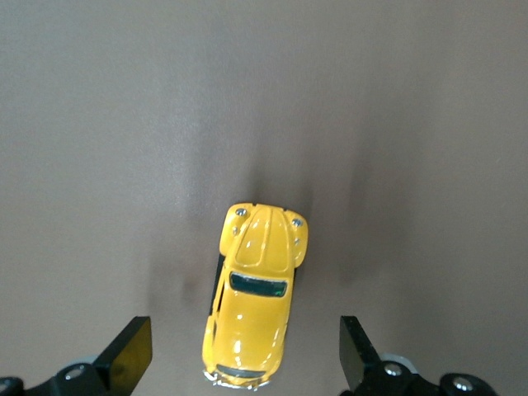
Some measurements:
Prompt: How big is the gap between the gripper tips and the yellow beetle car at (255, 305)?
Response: 1.0 centimetres

